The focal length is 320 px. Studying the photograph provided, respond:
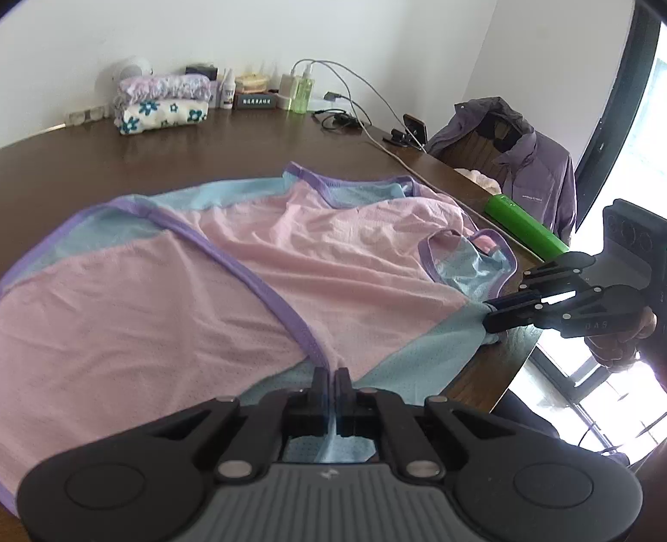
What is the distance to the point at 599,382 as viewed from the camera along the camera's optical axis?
1.07 m

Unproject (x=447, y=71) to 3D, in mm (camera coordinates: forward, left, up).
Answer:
(1075, -464, 831)

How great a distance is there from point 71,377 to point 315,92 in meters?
0.93

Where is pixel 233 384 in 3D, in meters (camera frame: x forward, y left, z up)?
(0.162, 0.055, -0.061)

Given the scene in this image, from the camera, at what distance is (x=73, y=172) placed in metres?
0.30

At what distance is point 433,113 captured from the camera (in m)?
1.20

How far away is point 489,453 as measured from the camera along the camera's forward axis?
5.6 centimetres

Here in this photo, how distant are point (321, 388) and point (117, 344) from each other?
13.1 centimetres

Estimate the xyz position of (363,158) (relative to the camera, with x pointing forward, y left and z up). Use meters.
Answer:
(0.523, -0.050, 0.192)

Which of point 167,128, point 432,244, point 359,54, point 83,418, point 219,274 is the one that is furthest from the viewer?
point 359,54

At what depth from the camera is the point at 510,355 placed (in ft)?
0.80

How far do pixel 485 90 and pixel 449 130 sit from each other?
451mm

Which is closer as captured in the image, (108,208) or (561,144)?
(108,208)

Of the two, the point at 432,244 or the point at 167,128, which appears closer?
the point at 432,244

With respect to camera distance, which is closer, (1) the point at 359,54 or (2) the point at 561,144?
(1) the point at 359,54

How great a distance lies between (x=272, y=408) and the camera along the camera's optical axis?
88mm

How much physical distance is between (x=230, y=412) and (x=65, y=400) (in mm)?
128

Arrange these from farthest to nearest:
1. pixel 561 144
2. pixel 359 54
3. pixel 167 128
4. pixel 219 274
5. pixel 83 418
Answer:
pixel 561 144
pixel 359 54
pixel 167 128
pixel 219 274
pixel 83 418

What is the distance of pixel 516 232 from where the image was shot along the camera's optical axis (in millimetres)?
454

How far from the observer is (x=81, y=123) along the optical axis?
456 mm

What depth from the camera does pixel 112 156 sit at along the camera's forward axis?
0.35m

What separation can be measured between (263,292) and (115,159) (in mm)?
331

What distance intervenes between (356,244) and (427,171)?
1.165 feet
